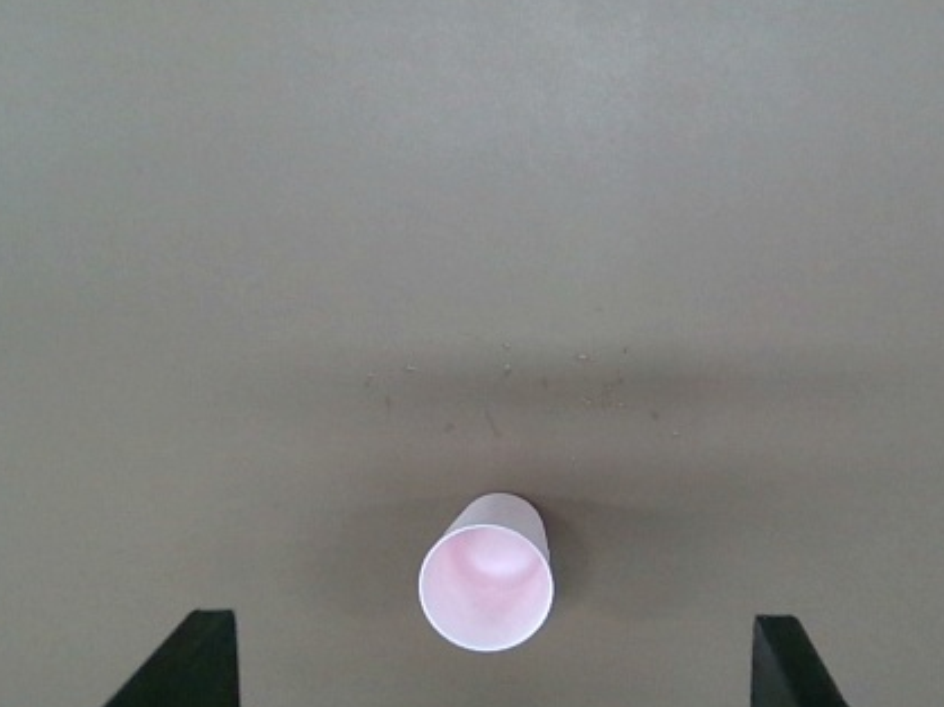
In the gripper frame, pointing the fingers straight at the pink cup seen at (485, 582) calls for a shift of 3.4 centimeters left and 14.5 centimeters down.
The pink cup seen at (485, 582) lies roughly 40.0 centimeters from the fingertips.
